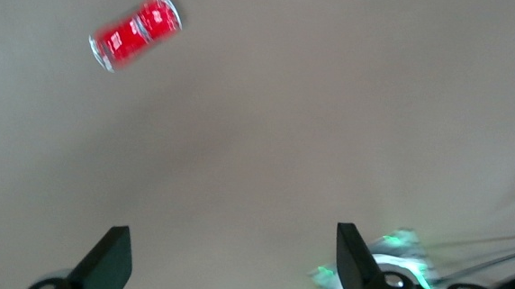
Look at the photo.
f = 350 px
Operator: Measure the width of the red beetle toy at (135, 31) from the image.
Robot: My estimate is 1.7 inches.
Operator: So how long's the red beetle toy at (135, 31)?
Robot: Estimated 4.8 inches.
